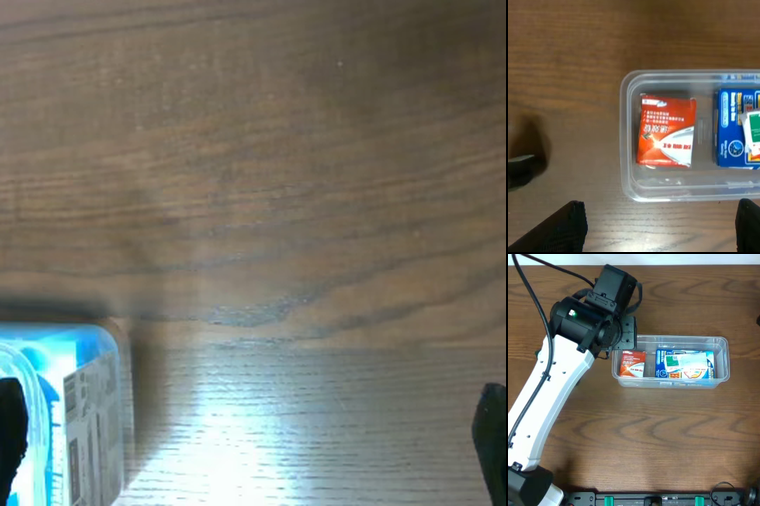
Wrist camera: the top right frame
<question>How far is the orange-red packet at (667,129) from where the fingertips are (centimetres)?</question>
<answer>21.8 cm.</answer>
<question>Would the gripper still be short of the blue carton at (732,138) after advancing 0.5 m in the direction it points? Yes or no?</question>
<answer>No.</answer>
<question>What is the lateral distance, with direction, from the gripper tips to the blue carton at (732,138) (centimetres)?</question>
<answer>Right by 10.1 cm.</answer>
